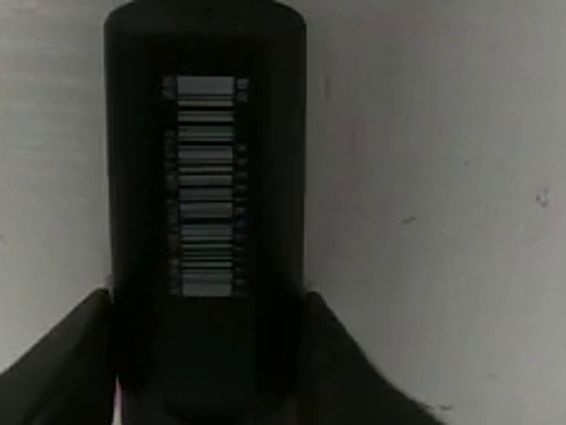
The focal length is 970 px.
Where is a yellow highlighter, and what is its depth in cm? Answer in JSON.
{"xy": [206, 72], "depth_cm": 11.5}
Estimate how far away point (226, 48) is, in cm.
11.3
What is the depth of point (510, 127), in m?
0.128
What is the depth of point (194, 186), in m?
0.121
